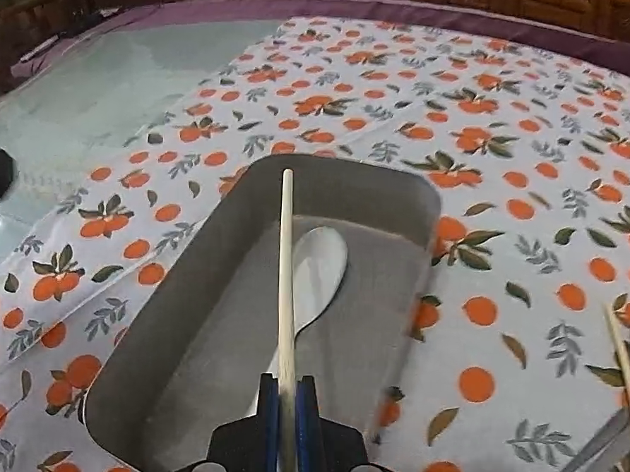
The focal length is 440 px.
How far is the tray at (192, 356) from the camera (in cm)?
23.5
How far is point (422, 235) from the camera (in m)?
0.266
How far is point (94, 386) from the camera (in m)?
0.182
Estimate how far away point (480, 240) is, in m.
0.277
